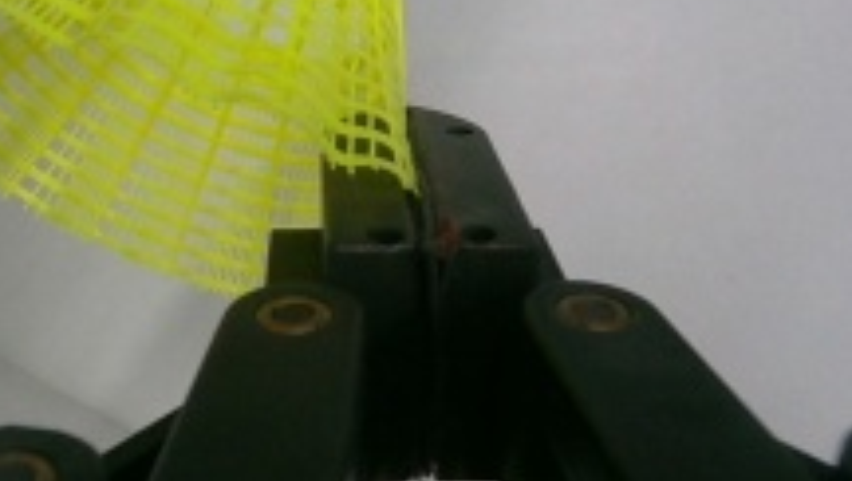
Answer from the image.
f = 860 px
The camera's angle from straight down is 17°.
